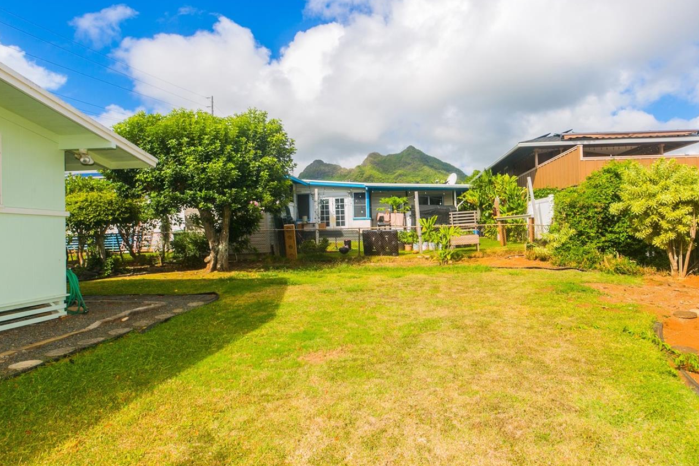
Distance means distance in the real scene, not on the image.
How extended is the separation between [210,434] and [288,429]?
52cm

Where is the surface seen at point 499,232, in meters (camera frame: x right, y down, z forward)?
(6.03, -0.03, 13.95)

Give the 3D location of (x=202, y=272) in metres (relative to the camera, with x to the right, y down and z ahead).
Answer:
(-4.26, 1.13, 11.07)

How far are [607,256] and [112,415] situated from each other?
981 cm

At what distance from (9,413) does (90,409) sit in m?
0.55

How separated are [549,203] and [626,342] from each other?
362 inches

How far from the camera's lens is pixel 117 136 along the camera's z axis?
20.6 feet

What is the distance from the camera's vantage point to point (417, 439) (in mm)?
2440

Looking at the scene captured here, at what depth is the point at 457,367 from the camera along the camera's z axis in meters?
3.50

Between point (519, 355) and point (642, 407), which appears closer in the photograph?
point (642, 407)

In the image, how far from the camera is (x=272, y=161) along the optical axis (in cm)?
1021

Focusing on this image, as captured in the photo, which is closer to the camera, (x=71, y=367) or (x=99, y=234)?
(x=71, y=367)

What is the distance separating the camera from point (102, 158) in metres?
7.24

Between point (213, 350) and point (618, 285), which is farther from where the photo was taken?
point (618, 285)

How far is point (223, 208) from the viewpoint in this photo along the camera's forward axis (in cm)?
1072

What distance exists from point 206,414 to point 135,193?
906 centimetres

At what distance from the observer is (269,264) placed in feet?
39.5

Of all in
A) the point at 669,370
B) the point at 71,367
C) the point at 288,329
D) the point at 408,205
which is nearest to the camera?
the point at 669,370

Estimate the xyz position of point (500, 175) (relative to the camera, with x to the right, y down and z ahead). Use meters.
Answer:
(8.16, -3.08, 18.61)

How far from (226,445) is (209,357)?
1.70 metres

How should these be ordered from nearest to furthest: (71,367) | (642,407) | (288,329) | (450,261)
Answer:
(642,407)
(71,367)
(288,329)
(450,261)

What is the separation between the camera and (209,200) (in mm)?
9694

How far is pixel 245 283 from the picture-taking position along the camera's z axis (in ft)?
28.2
